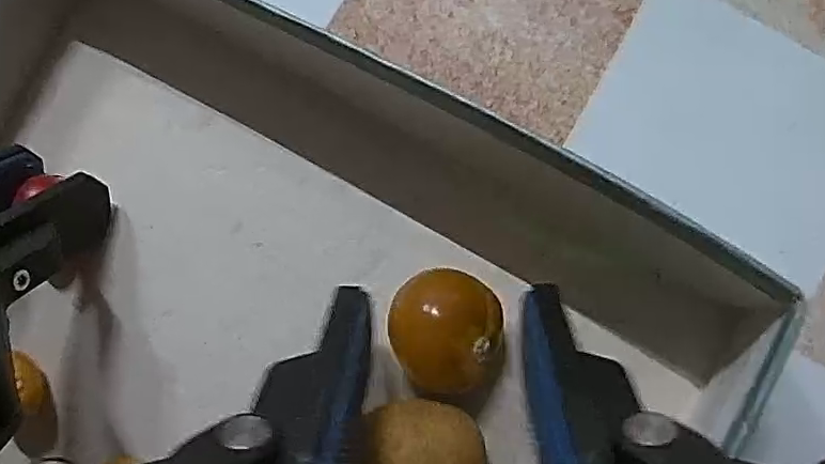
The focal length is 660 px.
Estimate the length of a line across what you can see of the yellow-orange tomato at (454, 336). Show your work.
True size ≈ 2.2 cm
Endpoints: (386, 323), (503, 346)
Size in pixels = √((503 - 386)² + (346 - 323)²) = 119 px
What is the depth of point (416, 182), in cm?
14.4
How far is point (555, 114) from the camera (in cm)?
14.6
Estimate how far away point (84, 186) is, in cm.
14.4
